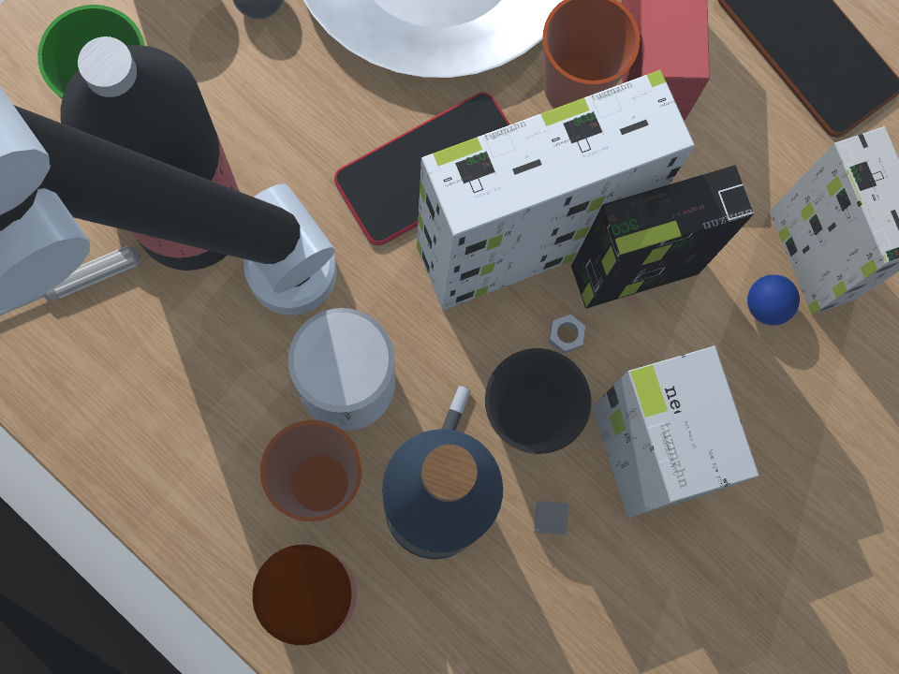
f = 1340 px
The estimated depth of the cup seen at (311, 470) from the camera is 40.2 in.
Comparing the box seen at (542, 185) with the point at (252, 191), the object at greater depth is the point at (252, 191).
The point at (175, 486) appears at a camera distance of 40.1 in.
The camera depth at the point at (408, 44) is 42.6 in.
distance from the cup seen at (311, 470) to the point at (449, 133) is roughly 11.4 in
Along the camera's viewing axis, the point at (607, 7) is 40.0 in out.
The range from the camera to the point at (800, 274) is 41.6 in.
